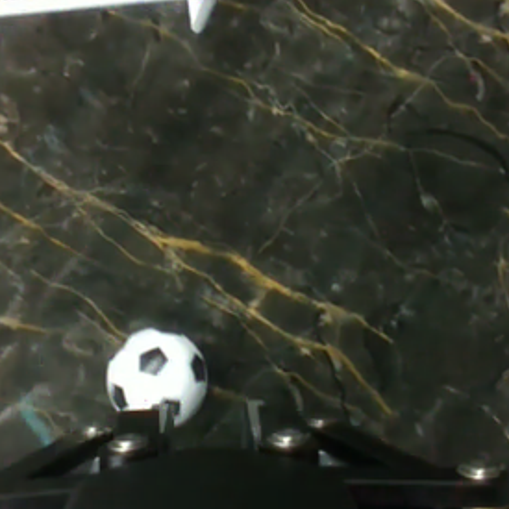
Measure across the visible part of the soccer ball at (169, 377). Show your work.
True size ≈ 3.6 cm
Endpoints: (109, 362), (206, 387)
Size in pixels = √((206 - 109)² + (387 - 362)²) = 100 px
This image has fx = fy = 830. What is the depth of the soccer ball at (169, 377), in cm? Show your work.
Distance = focal length × true size / size in pixels = 830 × 3.6 / 100 = 29.9 cm
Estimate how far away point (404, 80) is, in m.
0.338
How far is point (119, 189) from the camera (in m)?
0.321
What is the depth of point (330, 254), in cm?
33.2
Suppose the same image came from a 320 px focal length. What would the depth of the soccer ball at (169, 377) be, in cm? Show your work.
Distance = focal length × true size / size in pixels = 320 × 3.6 / 100 = 11.5 cm
